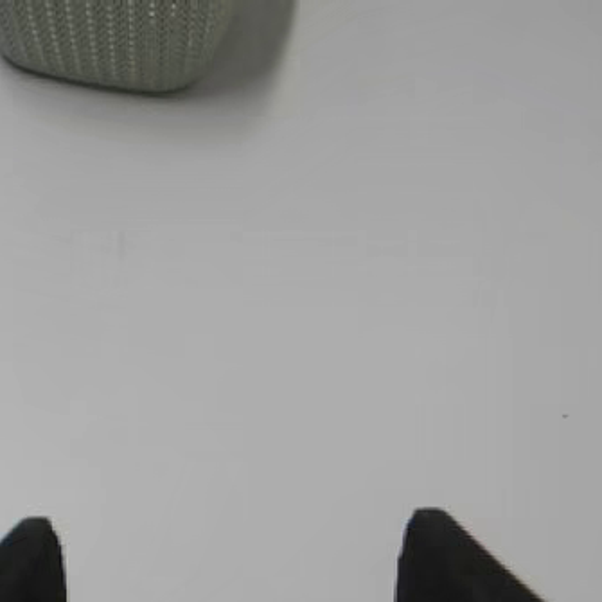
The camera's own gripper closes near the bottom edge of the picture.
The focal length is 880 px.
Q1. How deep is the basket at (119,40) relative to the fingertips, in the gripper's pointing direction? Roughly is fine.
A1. 38cm along the approach axis.

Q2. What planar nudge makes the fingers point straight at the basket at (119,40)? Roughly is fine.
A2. Shift it 5cm to the left and 5cm up.

